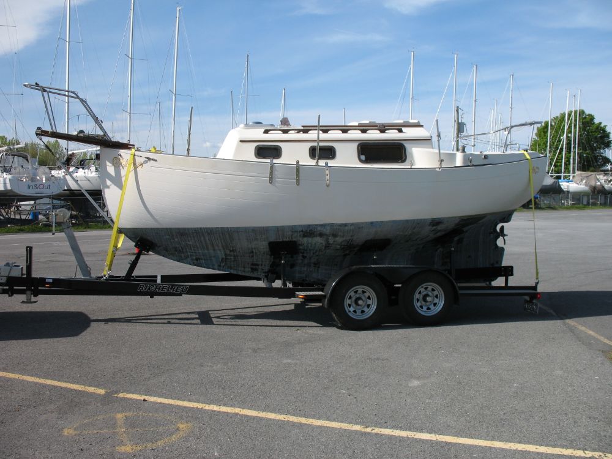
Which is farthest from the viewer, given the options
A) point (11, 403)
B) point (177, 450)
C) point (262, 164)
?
point (262, 164)

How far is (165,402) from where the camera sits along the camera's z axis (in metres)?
4.85

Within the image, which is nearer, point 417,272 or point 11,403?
point 11,403

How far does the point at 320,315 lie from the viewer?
8.59 meters

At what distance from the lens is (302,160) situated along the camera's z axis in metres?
8.05

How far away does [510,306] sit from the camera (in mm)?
9289

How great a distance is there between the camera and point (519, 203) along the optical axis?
879 cm

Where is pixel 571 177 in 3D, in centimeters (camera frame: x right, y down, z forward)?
(3141, -619, 6488)

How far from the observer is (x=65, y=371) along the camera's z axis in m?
5.63

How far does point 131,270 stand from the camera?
784 cm

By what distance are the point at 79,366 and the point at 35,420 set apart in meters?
1.35

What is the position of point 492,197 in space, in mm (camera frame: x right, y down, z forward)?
(2868, -493, 8406)

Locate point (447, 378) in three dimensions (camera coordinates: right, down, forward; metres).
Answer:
(1.43, 1.51, 5.56)

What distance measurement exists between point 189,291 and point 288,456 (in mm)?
3988

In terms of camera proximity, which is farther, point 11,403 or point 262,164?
point 262,164

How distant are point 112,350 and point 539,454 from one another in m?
4.64

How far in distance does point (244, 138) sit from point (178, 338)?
3.06 m

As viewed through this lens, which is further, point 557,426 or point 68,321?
point 68,321

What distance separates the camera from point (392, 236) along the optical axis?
8125 mm

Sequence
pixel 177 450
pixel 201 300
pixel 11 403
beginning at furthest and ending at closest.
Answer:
pixel 201 300, pixel 11 403, pixel 177 450

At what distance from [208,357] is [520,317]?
16.1 ft

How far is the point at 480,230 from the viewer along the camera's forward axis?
8.88m

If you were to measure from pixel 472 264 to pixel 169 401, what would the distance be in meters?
5.77
